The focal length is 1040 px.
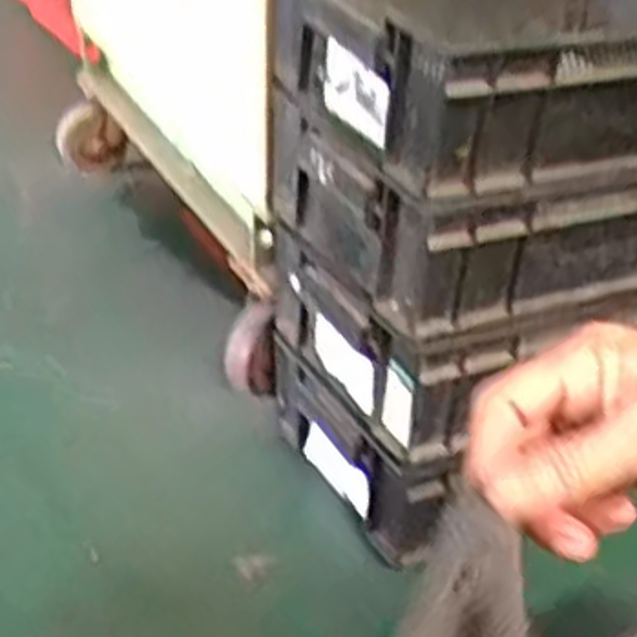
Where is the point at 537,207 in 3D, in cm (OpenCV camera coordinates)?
(16.0, -8.1, 75.9)

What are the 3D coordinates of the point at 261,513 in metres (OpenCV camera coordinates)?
(-0.053, 0.182, 0.966)

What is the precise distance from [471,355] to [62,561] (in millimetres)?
407

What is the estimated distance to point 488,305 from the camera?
0.81 meters

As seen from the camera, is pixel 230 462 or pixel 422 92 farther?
pixel 230 462

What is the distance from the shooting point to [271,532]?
944 mm

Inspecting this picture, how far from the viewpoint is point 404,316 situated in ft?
2.60

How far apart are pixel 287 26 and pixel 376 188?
0.18m

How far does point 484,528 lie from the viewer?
315 mm

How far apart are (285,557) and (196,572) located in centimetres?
7.9

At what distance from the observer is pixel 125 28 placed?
1378 millimetres

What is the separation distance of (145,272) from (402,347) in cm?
58.1

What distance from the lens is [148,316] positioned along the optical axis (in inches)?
47.56

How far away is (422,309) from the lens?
78.5 centimetres

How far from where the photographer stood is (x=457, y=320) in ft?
2.66

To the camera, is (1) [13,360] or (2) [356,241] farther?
(1) [13,360]

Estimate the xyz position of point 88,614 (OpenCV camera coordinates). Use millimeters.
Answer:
(-193, 247, 867)

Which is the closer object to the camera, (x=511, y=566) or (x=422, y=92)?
(x=511, y=566)

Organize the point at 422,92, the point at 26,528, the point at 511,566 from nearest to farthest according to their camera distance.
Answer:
1. the point at 511,566
2. the point at 422,92
3. the point at 26,528

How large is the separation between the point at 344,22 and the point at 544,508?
1.703ft

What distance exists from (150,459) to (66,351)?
19.1 cm

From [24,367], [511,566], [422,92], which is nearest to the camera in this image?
[511,566]

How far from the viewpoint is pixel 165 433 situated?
41.40 inches
